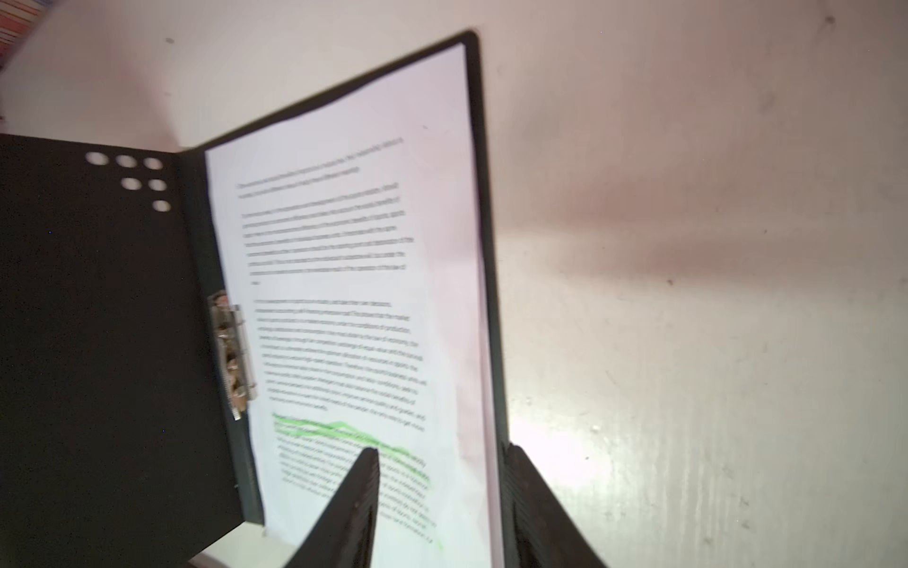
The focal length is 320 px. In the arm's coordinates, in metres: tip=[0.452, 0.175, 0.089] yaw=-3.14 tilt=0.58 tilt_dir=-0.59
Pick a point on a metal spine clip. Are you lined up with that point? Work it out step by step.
Metal spine clip: pixel (228, 322)
Spot straight below the gripper: (503, 370)
Offset right in the picture: about -0.222 m
Offset up in the picture: about -0.005 m (measured in the arm's xy plane; from this camera angle, the point appears above the landing spot)
Picture right, in the arm's axes = (cos(yaw), sin(yaw)) = (cos(-3.14), sin(-3.14)) = (-1.000, -0.002)
Picture up, in the arm's axes = (-sin(yaw), cos(yaw)) = (0.002, -1.000)
Move = offset right * picture right + offset up * picture up = -0.222 * (-1.000, -0.002) + (-0.005) * (0.002, -1.000) = (0.222, 0.005) m
New position = tip + move = (0.452, 0.175) + (0.222, 0.005) = (0.674, 0.180) m
Distance to move = sqrt(0.222^2 + 0.005^2) = 0.222 m
Lined up (within 0.02 m)? 0.222 >= 0.02, so no
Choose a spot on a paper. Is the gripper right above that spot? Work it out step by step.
Paper: pixel (345, 208)
Spot straight below the gripper: (503, 370)
Offset right in the picture: about -0.095 m
Offset up in the picture: about 0.076 m
Picture right, in the arm's axes = (cos(yaw), sin(yaw)) = (cos(-3.14), sin(-3.14)) = (-1.000, -0.002)
Picture up, in the arm's axes = (-sin(yaw), cos(yaw)) = (0.002, -1.000)
Move = offset right * picture right + offset up * picture up = -0.095 * (-1.000, -0.002) + 0.076 * (0.002, -1.000) = (0.095, -0.076) m
New position = tip + move = (0.452, 0.175) + (0.095, -0.076) = (0.547, 0.099) m
Distance to move = sqrt(0.095^2 + (-0.076)^2) = 0.122 m
Lined up (within 0.02 m)? 0.122 >= 0.02, so no
